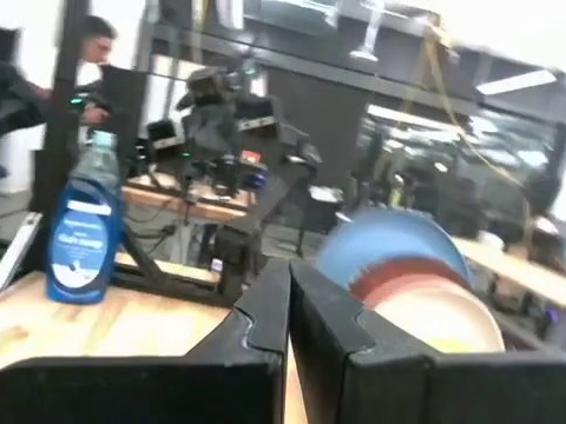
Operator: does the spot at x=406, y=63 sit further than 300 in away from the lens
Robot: no
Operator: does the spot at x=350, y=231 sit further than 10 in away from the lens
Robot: yes
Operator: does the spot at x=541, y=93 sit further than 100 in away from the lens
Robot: yes
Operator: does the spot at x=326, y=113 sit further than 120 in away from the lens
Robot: yes
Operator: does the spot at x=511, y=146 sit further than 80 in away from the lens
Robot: yes
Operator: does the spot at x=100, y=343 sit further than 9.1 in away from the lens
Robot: yes
